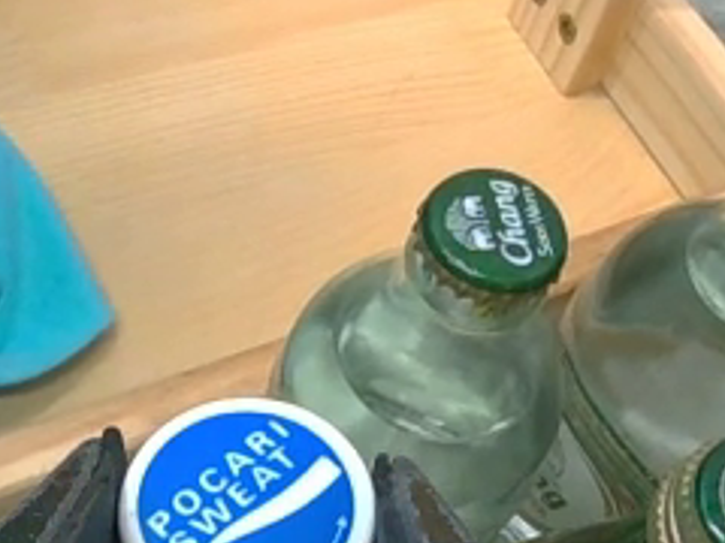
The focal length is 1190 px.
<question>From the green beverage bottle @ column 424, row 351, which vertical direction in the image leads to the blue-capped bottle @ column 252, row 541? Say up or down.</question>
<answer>down</answer>
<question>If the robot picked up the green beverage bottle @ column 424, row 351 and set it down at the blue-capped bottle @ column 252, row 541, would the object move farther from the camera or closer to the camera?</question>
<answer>closer</answer>
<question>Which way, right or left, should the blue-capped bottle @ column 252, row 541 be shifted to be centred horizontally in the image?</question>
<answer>right</answer>
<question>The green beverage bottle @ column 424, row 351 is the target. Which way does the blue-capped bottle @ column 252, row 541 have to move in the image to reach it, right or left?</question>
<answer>right</answer>
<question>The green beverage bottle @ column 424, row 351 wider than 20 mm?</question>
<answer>Yes</answer>
